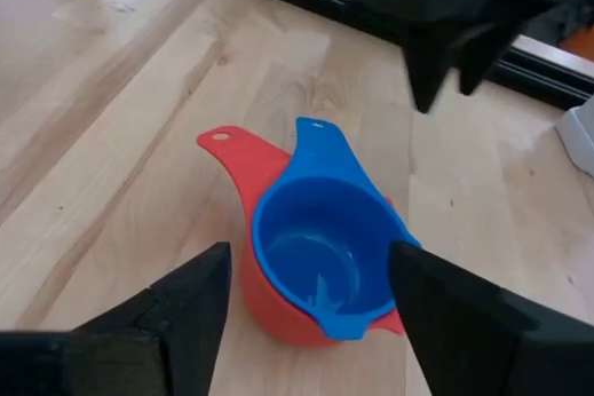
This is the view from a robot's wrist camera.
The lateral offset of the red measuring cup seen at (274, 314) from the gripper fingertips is 0.01 metres left.
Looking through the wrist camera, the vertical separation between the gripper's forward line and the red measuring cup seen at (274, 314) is 0.06 metres down.
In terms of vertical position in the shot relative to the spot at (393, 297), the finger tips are further up.
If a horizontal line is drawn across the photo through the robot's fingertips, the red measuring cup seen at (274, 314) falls below it.
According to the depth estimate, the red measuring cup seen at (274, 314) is 0.18 metres from the camera.
